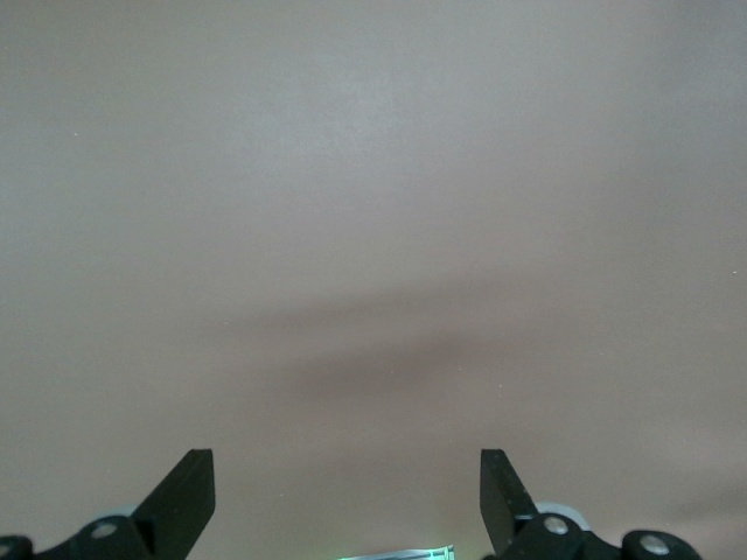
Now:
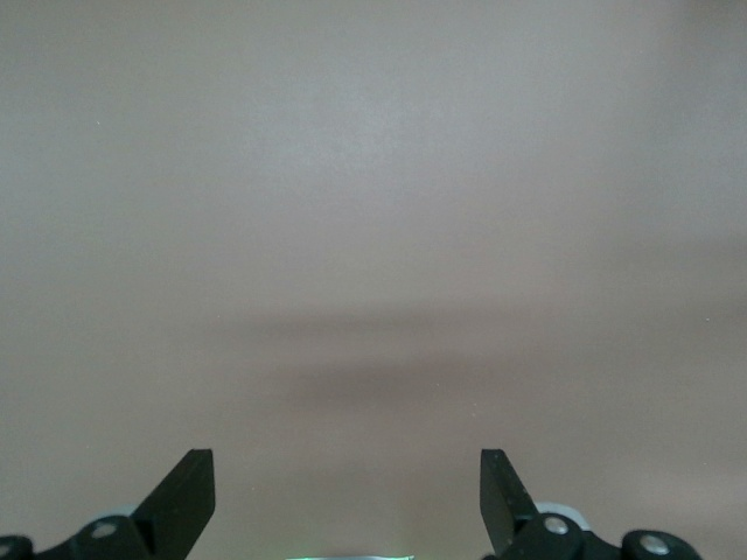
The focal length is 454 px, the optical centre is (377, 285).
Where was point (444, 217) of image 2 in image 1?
[449, 195]
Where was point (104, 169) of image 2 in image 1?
[88, 182]
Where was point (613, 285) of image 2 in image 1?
[632, 247]
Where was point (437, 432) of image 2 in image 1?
[463, 418]
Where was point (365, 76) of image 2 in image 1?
[352, 53]
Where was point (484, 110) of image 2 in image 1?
[481, 76]
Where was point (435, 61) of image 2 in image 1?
[424, 29]
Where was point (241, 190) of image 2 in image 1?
[233, 189]
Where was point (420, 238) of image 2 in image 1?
[427, 219]
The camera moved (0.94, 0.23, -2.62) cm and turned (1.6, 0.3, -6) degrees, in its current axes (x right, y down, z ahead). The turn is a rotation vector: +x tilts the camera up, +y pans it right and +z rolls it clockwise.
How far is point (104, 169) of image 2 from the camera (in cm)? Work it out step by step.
Same point in image 1: (88, 182)
Lens distortion: small
Without the rotation = (88, 182) rotated by (-1.6, -0.3, 6) degrees = (98, 165)
Disparity in x = 98 - 104 = -6 px, too small to triangulate
Estimated depth ≈ 57.0 cm
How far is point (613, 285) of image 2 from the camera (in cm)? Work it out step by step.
Same point in image 1: (632, 247)
Lens distortion: small
Without the rotation = (632, 247) rotated by (-1.6, -0.3, 6) degrees = (631, 286)
Disparity in x = 631 - 613 = 18 px
Pixels from centre = 631 - 377 = 254 px
Depth = (focal length * move right - pixels from centre * move ahead) / disparity = (454 * 0.94 - 254 * (-2.62)) / 18 = (426.76 - (-665.48)) / 18 = 1092.24 / 18 = 60.7 cm
